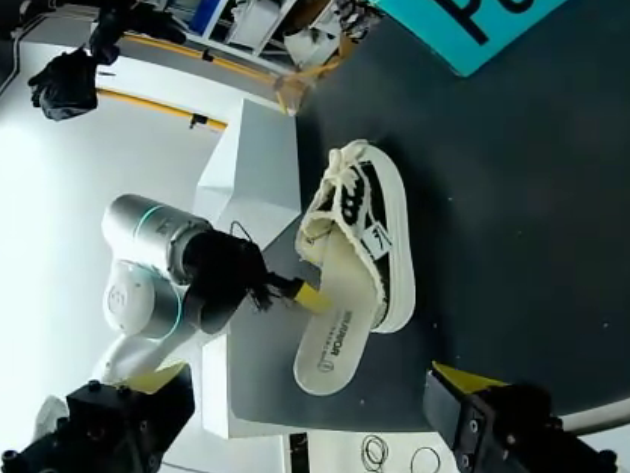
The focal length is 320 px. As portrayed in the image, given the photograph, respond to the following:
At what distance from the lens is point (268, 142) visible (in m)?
0.66

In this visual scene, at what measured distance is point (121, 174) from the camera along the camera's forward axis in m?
1.64

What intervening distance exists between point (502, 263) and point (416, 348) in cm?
13.1

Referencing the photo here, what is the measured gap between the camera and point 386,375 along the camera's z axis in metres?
0.34

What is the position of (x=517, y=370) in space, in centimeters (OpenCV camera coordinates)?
(17.6, 11.2, 21.6)

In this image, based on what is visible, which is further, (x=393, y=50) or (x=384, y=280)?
(x=393, y=50)

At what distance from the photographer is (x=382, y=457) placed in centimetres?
112.9

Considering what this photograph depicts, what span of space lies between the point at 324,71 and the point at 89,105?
1.69 m

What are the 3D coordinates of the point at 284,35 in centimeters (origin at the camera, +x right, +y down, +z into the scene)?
(-24.1, -165.7, 223.1)

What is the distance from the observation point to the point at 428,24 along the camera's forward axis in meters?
0.27

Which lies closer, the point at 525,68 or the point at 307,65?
the point at 525,68

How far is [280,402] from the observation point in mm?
531

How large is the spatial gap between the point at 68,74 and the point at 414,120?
1552mm

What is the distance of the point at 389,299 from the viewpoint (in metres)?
0.32

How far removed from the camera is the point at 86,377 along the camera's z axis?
1.10 meters

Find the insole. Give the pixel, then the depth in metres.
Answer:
(334, 342), 0.303 metres

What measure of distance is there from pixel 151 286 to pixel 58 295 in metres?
1.32

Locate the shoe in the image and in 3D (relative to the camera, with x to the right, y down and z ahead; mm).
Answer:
(364, 238), at (52, 1, 332)

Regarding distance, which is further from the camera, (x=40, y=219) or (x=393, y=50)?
(x=40, y=219)
